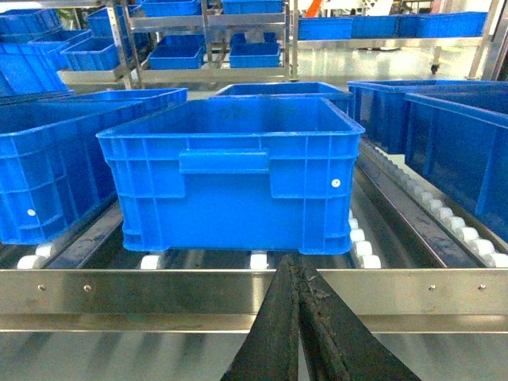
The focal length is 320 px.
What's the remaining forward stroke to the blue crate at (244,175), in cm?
26.1 cm.
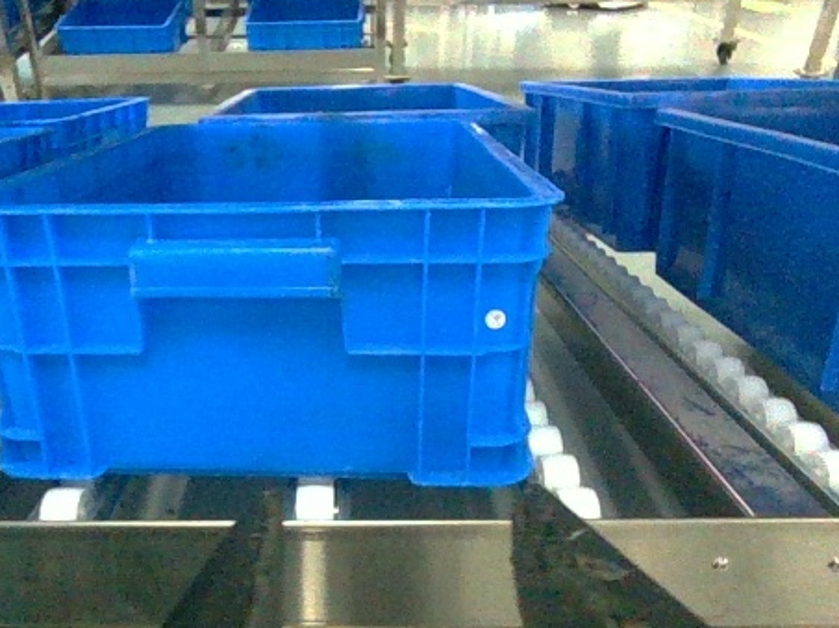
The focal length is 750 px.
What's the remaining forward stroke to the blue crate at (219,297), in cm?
24.8 cm.
